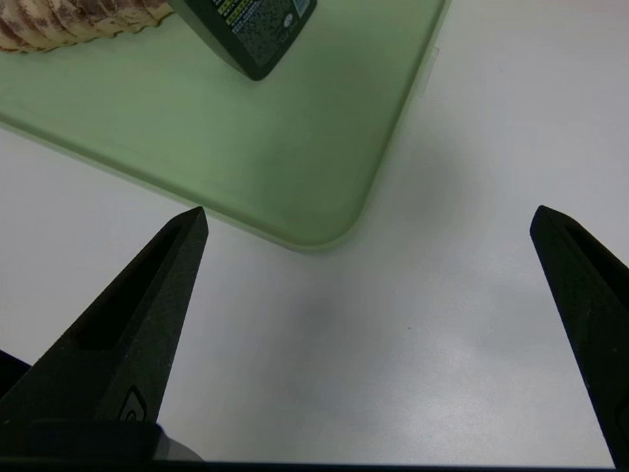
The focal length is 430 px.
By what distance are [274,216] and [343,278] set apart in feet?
0.185

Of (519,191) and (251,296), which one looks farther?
(251,296)

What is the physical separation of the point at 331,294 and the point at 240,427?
0.329ft

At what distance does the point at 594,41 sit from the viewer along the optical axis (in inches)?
9.06

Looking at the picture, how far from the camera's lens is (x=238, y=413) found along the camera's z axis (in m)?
0.262

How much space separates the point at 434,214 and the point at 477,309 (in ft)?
0.194

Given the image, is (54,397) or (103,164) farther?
(103,164)

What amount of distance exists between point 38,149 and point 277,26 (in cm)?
18.3

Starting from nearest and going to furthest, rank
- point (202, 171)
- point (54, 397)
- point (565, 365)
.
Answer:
1. point (54, 397)
2. point (565, 365)
3. point (202, 171)

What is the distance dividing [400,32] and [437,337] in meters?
0.179

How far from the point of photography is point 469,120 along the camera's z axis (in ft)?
0.791

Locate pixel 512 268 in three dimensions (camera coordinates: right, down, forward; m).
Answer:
(0.112, 0.018, 0.235)

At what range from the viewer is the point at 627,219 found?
225 mm

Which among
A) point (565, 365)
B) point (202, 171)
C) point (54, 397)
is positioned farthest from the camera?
point (202, 171)

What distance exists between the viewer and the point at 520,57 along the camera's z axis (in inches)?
9.33

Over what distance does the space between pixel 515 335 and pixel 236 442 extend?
0.178 m

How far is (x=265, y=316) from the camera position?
260mm

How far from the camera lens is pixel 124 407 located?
0.235 feet

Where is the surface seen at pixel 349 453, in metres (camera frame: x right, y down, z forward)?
(0.021, 0.128, 0.249)

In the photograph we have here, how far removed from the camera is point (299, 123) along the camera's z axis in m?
0.258

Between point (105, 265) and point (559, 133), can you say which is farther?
point (105, 265)

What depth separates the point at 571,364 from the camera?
0.747ft

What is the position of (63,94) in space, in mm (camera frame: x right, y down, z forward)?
(-166, -94, 287)
